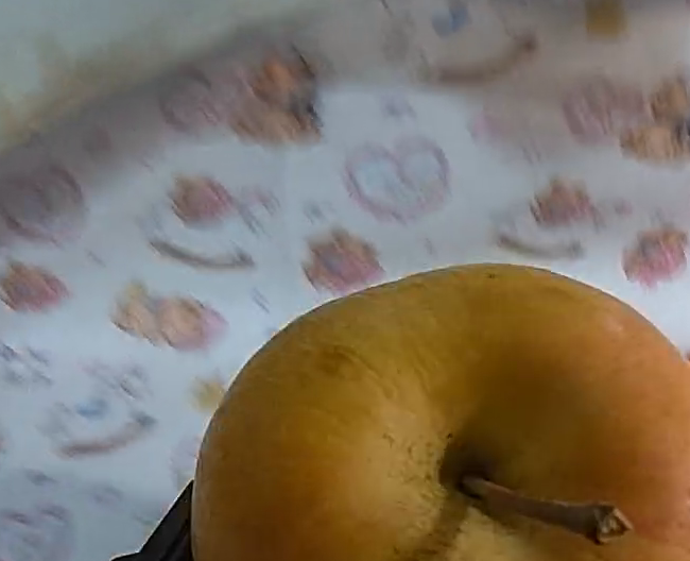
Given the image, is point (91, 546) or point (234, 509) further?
point (91, 546)

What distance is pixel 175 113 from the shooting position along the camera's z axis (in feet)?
0.682

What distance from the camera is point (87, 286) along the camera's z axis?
0.845 feet

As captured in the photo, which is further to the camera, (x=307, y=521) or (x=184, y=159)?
(x=184, y=159)

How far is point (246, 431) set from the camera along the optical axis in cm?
8.5

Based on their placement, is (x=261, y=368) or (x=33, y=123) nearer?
(x=261, y=368)

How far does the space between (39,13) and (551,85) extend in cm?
15.6

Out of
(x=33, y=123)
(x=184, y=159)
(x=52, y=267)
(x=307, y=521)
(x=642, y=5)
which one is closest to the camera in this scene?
(x=307, y=521)

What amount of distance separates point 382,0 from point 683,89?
105mm

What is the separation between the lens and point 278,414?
3.29 inches

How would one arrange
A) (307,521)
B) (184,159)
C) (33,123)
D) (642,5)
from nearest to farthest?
(307,521), (33,123), (642,5), (184,159)

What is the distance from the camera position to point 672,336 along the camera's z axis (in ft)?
0.830

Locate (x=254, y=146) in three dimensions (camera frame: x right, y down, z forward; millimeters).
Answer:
(-32, -45, 219)

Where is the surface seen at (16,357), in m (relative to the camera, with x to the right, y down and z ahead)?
(-0.151, 0.032, 0.268)

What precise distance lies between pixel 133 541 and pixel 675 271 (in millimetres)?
242

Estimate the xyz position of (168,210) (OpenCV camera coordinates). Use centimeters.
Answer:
(-6.6, -2.6, 23.5)

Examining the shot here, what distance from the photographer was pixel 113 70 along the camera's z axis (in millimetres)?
157

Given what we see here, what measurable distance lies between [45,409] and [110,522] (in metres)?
0.066

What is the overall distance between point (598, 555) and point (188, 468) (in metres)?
0.179

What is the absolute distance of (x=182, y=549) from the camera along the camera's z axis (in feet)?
0.304

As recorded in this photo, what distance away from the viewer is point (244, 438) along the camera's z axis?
0.084 metres

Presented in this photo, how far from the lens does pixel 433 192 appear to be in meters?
0.229

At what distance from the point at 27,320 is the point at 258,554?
9.01 inches
